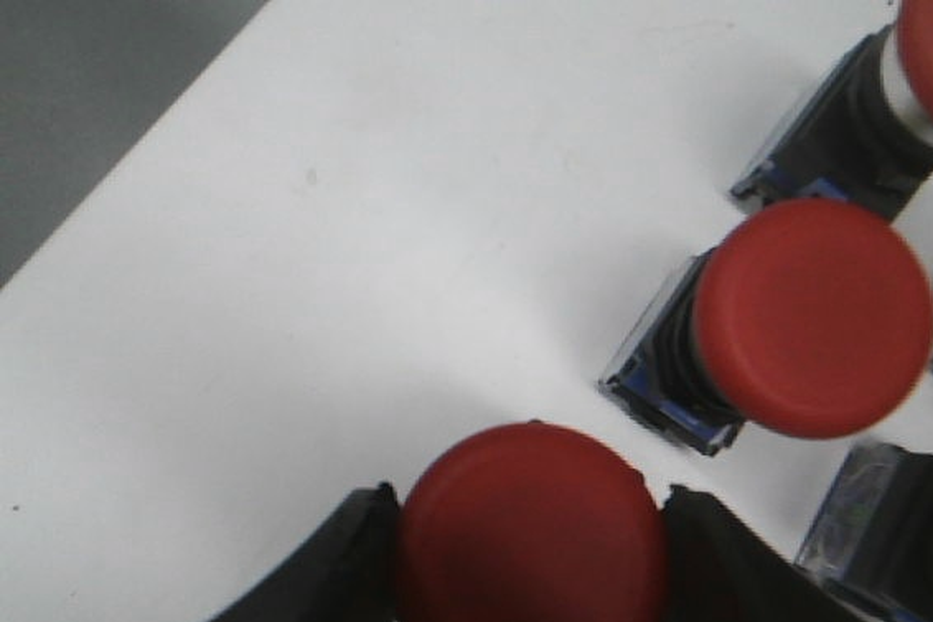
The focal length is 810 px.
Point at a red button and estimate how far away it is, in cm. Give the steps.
Location: (533, 565)
Endpoints: (398, 568), (665, 568)
Size in the image = 665 − 398 = 267 px
Actual size ≈ 3.9 cm
Depth = focal length × actual size ÷ size in the image = 810 × 3.9 ÷ 267 = 11.8 cm
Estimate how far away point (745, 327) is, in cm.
12.6
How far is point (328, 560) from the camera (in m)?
0.098
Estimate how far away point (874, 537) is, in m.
0.172
